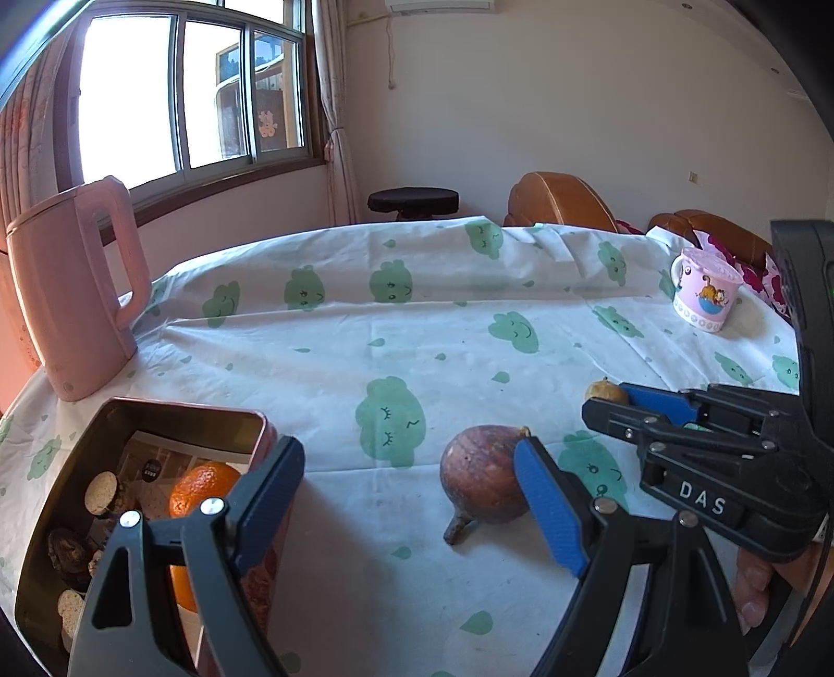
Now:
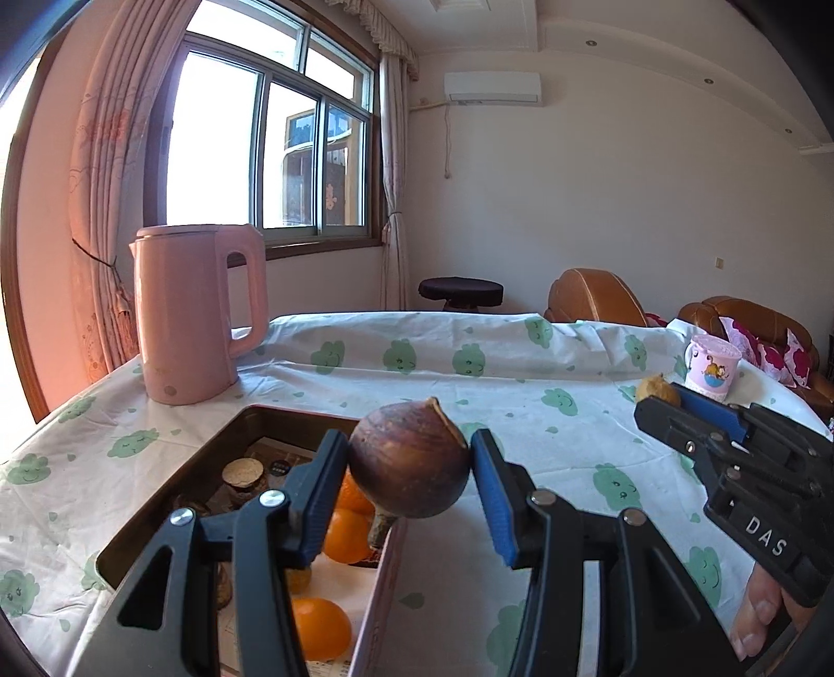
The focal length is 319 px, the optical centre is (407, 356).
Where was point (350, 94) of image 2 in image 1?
[279, 18]
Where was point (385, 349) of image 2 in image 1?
[286, 282]
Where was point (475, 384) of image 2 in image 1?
[400, 313]
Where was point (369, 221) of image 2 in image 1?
[309, 141]
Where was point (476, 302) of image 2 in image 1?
[430, 211]
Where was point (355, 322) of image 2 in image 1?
[250, 255]
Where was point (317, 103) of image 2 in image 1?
[241, 32]
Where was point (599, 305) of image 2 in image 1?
[563, 209]
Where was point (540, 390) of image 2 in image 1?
[488, 315]
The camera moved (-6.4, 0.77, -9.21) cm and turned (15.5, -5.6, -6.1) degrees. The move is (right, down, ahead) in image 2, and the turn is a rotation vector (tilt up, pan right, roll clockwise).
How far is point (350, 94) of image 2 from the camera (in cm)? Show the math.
Same point in image 1: (279, 18)
Lens distortion: too large to triangulate
Depth by eye ≈ 182.1 cm
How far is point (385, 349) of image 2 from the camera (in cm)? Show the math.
Same point in image 1: (286, 282)
Lens distortion: too large to triangulate
Depth by eye ≈ 43.1 cm
